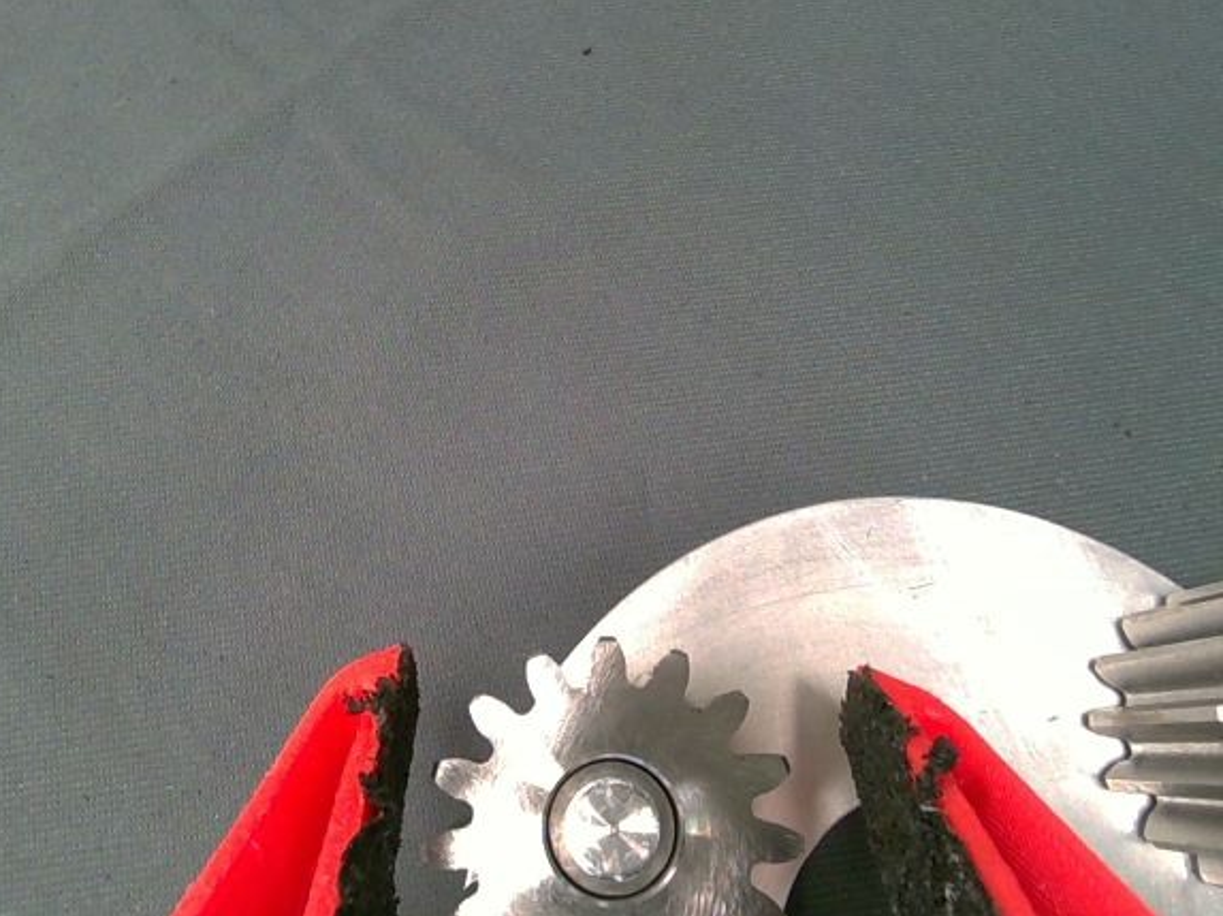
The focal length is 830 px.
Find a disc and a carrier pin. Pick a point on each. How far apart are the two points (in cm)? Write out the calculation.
Disc: pixel (882, 601), depth ~ 12.2 cm
Carrier pin: pixel (615, 833), depth ~ 8.3 cm
Gap in the image plane ~ 4.6 cm
Depth gap = 12.2 - 8.3 = 3.9 cm
Straight-line distance = sqrt(gap in the image plane**2 + depth gap**2) = sqrt(4.6**2 + 3.9**2) = 6.0 cm
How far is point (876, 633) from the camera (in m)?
0.121
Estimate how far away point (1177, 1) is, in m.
0.168
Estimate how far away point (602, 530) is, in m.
0.134
